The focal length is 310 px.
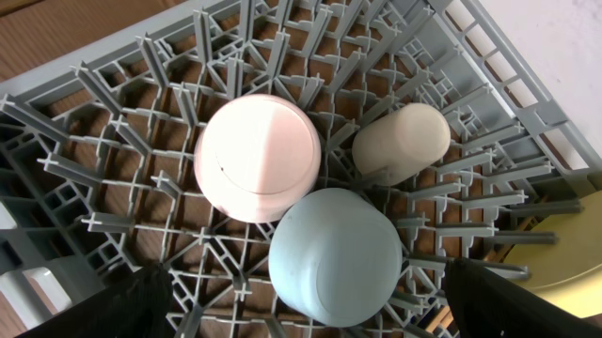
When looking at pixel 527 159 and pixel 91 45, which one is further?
pixel 527 159

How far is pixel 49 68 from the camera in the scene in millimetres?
291

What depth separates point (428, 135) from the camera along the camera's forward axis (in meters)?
0.277

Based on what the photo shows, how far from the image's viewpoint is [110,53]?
1.001 feet

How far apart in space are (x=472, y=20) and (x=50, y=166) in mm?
446

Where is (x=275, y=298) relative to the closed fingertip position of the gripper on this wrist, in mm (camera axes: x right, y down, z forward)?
(-28, 99, 220)

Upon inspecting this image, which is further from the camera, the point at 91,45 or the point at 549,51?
the point at 549,51

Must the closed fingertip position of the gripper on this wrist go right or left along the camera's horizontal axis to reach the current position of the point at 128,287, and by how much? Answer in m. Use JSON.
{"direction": "left", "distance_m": 0.042}

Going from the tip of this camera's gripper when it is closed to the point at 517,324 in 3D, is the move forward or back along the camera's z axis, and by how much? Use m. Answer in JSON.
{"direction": "back", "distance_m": 0.033}

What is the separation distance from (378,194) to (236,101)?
193mm

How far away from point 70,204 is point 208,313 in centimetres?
16.6

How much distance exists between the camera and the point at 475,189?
0.396 meters

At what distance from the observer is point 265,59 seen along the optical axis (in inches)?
14.20

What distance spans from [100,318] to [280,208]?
0.190 meters

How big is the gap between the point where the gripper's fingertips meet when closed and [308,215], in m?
0.149

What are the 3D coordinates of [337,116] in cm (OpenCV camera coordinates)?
(4.0, -6.2, 35.9)

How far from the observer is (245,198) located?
244 mm

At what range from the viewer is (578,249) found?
0.922 feet

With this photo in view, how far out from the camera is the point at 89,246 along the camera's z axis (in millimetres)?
283

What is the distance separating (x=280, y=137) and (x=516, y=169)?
0.324 meters

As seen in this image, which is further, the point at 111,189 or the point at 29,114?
the point at 111,189

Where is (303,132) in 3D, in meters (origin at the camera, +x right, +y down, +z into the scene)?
(0.000, -0.032, 0.263)

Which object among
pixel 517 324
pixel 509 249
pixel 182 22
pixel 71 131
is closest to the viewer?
pixel 517 324

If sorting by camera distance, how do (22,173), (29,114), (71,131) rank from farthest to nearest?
(71,131) → (22,173) → (29,114)

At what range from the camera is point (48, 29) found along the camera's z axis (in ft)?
1.053

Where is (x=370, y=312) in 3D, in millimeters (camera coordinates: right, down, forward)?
(55, 118, 251)

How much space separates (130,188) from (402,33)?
1.222 feet
